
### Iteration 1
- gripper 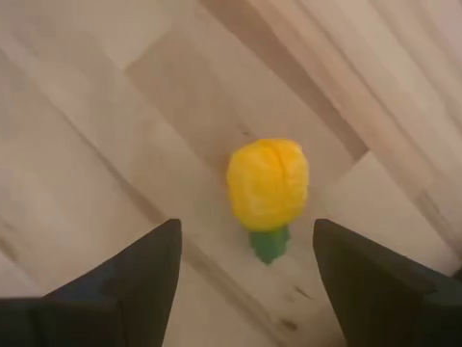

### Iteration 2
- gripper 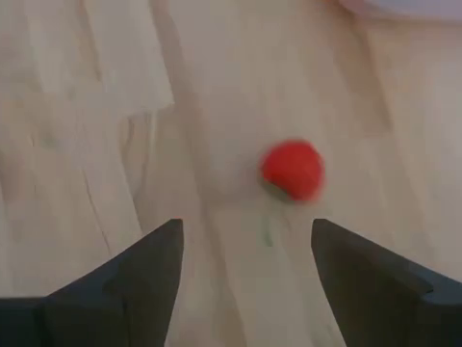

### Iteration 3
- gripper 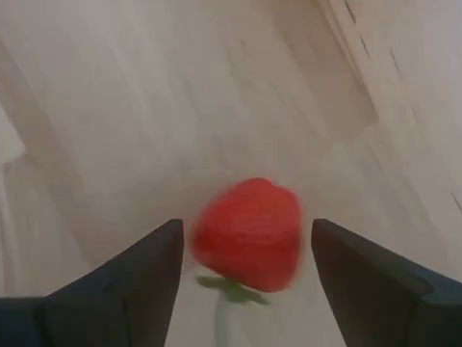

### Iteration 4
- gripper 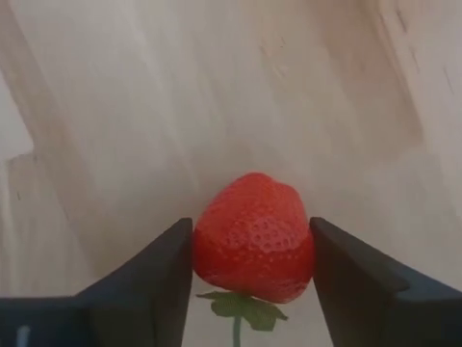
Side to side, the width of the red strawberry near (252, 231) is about 4 centimeters.
